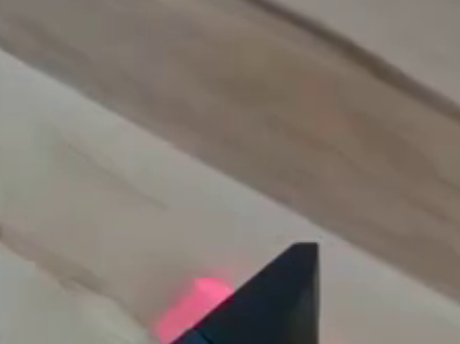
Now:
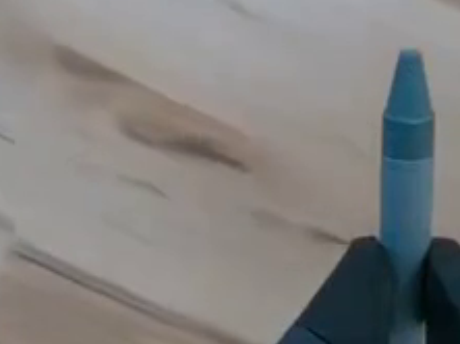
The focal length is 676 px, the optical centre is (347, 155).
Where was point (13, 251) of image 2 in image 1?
out of view
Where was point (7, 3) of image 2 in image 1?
out of view
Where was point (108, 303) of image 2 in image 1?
out of view
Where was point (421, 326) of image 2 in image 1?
on the gripper
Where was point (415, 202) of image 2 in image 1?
moved
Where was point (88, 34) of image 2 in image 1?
out of view
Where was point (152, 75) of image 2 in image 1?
out of view
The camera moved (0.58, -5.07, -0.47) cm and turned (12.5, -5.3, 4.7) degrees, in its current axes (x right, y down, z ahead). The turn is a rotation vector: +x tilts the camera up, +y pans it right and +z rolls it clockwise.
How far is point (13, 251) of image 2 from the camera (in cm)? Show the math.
In image 1: out of view, so can't triangulate
Estimated depth: about 16.3 cm
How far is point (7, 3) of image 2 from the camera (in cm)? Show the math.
In image 1: out of view, so can't triangulate
Estimated depth: about 15.3 cm
